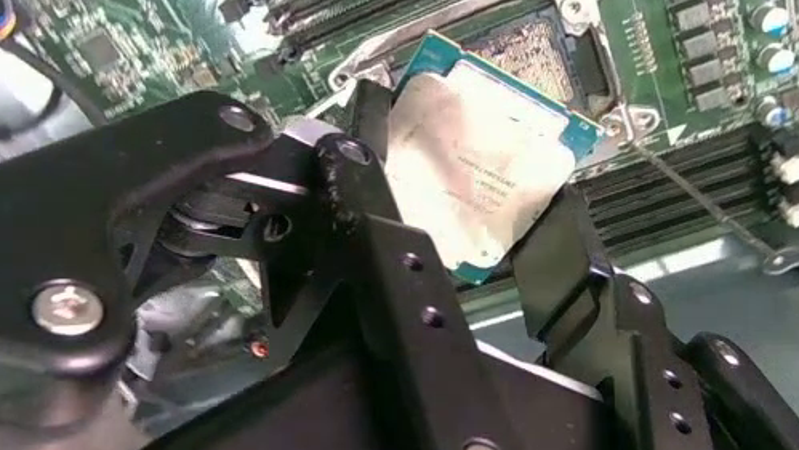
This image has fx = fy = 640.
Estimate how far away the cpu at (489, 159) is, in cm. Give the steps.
Actual size ~ 4.7 cm
Edge pixels: (406, 73), (542, 214)
Size in pixels = sqrt((542 - 406)**2 + (214 - 73)**2) = 196 px
Distance from the camera = focal length * actual size / size in pixels = 640 * 4.7 / 196 = 15.3 cm
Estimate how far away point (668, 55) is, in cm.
21.6
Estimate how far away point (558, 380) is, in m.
0.095
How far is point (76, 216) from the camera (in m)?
0.073
